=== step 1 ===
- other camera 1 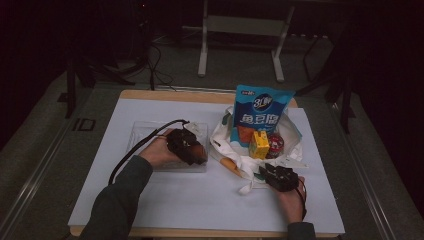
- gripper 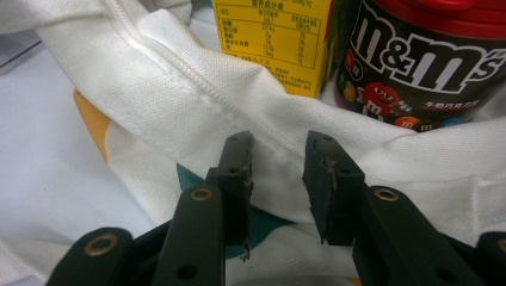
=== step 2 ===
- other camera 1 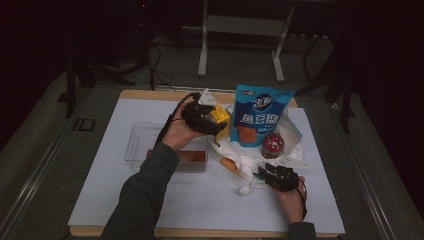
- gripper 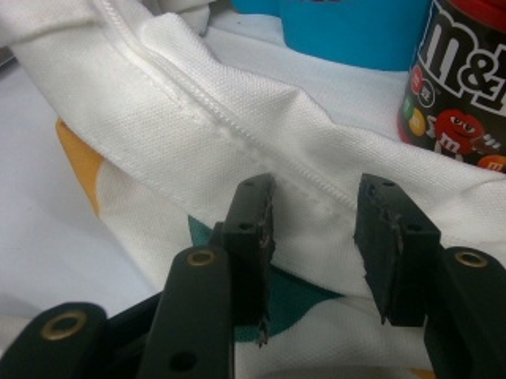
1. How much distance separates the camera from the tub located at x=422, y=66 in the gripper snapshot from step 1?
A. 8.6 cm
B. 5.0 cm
A. 8.6 cm
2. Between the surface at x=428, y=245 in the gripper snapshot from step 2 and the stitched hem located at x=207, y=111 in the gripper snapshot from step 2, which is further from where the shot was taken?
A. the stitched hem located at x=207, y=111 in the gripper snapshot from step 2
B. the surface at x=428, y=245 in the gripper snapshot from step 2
A. the stitched hem located at x=207, y=111 in the gripper snapshot from step 2
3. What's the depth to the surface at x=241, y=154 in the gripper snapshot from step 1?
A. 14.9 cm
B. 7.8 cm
B. 7.8 cm
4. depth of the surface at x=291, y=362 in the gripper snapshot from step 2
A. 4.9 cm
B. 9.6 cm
B. 9.6 cm
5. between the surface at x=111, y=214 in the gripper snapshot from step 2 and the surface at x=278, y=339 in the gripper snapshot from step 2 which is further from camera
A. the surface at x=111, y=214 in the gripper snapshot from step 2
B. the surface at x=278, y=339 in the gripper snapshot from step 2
A. the surface at x=111, y=214 in the gripper snapshot from step 2
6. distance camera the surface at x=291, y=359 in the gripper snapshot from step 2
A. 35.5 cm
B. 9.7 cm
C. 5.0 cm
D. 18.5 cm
B. 9.7 cm
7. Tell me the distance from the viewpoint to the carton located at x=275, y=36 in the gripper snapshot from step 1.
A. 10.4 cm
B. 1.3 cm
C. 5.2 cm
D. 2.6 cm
A. 10.4 cm
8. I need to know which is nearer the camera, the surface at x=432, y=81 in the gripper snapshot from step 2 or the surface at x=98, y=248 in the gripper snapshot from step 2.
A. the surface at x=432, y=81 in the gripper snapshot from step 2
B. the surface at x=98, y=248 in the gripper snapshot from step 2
A. the surface at x=432, y=81 in the gripper snapshot from step 2
